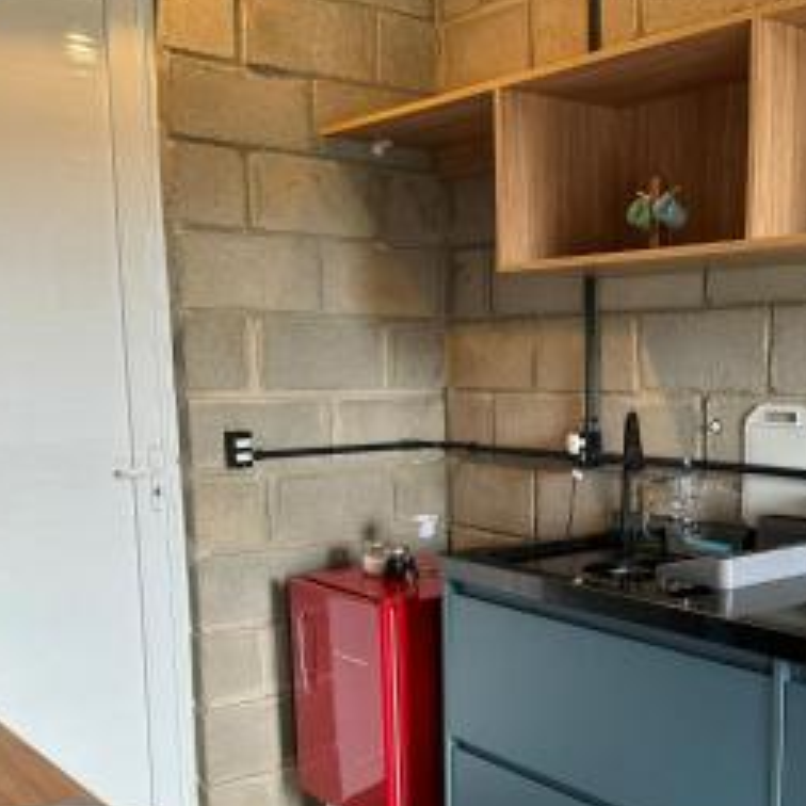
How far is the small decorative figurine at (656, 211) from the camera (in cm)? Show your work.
Endpoints: (634, 231), (678, 188)
Actual size ≈ 13.2 cm
Size in pixels = √((678 - 634)² + (231 - 188)²) = 62 px
Focal length ≈ 1140 px
Depth = focal length · actual size / size in pixels = 1140 · 13.2 / 62 = 242.7 cm
